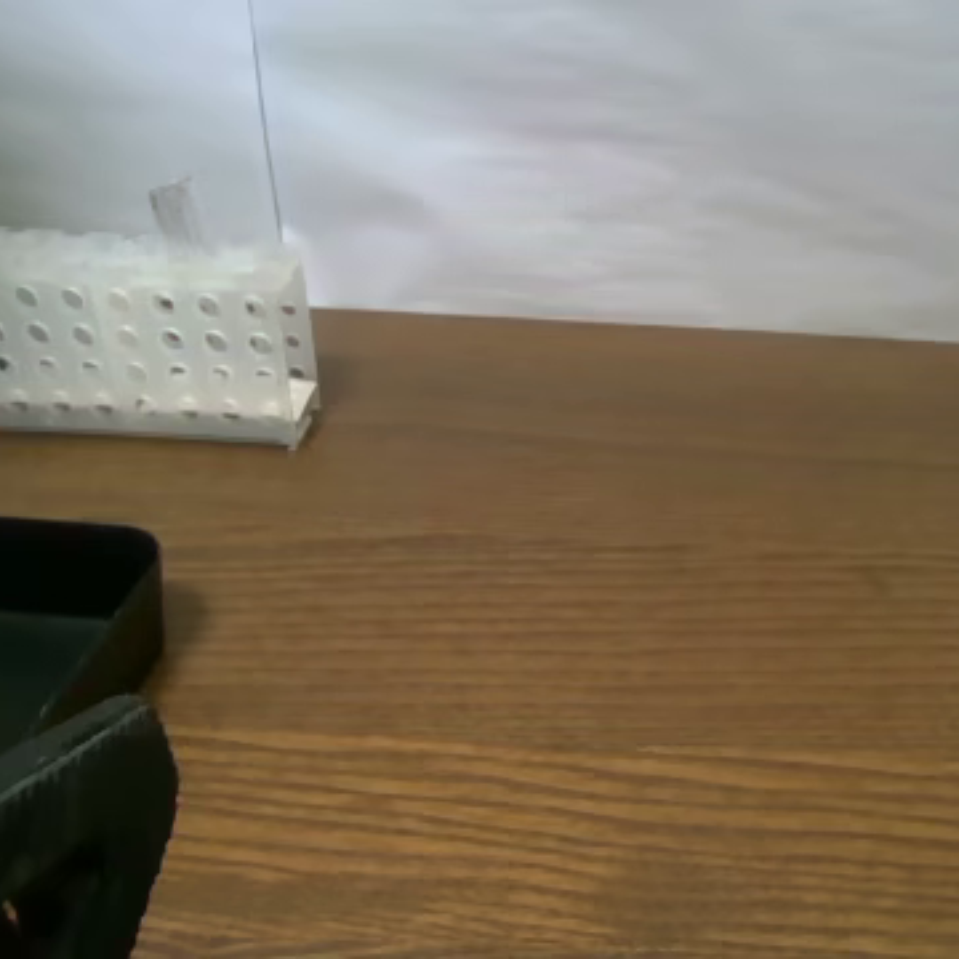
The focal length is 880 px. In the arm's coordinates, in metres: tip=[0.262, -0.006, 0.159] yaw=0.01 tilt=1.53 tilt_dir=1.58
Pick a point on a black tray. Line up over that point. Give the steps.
Black tray: pixel (11, 630)
Going straight down, the gripper lands: below the picture
Gap right in the picture ≈ -0.221 m
Gap up in the picture ≈ 0.189 m
Picture right, in the arm's axes = (cos(yaw), sin(yaw)) = (cos(0.01), sin(0.01)) = (1.000, 0.010)
Picture up, in the arm's axes = (-sin(yaw), cos(yaw)) = (-0.010, 1.000)
Move = gap right × picture right + gap up × picture up = -0.221 × (1.000, 0.010) + 0.189 × (-0.010, 1.000) = (-0.223, 0.187) m
New position = tip + move = (0.262, -0.006) + (-0.223, 0.187) = (0.039, 0.181) m
Length of the move = √((-0.223)² + 0.187²) = 0.291 m
Lined up before moving (within 0.02 m)? 0.291 ≥ 0.02, so no
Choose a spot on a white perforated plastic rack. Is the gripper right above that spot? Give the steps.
White perforated plastic rack: pixel (105, 334)
Going straight down, the gripper lands: below the picture
Gap right in the picture ≈ -0.245 m
Gap up in the picture ≈ 0.339 m
Picture right, in the arm's axes = (cos(yaw), sin(yaw)) = (cos(0.01), sin(0.01)) = (1.000, 0.010)
Picture up, in the arm's axes = (-sin(yaw), cos(yaw)) = (-0.010, 1.000)
Move = gap right × picture right + gap up × picture up = -0.245 × (1.000, 0.010) + 0.339 × (-0.010, 1.000) = (-0.248, 0.337) m
New position = tip + move = (0.262, -0.006) + (-0.248, 0.337) = (0.014, 0.331) m
Length of the move = √((-0.248)² + 0.337²) = 0.418 m
Lined up (within 0.02 m)? 0.418 ≥ 0.02, so no
